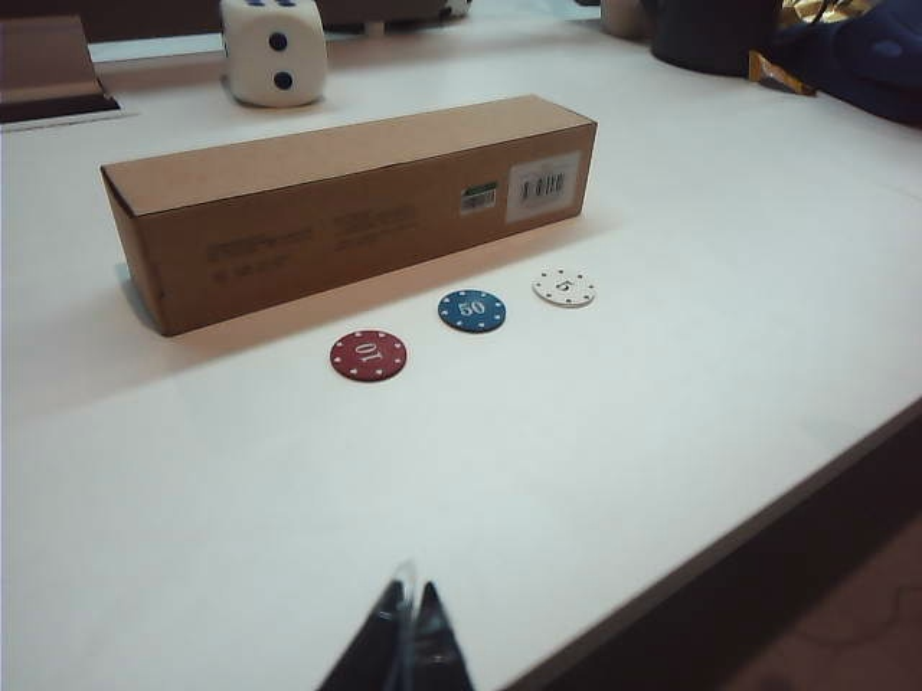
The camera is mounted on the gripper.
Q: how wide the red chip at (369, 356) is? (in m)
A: I'd say 0.038 metres.
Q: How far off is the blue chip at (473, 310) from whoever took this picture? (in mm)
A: It's roughly 371 millimetres from the lens.
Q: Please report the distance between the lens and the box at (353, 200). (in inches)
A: About 14.1 inches from the camera.
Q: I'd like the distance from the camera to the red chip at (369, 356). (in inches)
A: Depth: 13.1 inches.
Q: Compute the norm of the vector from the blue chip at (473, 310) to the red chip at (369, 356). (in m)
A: About 0.071 metres apart.
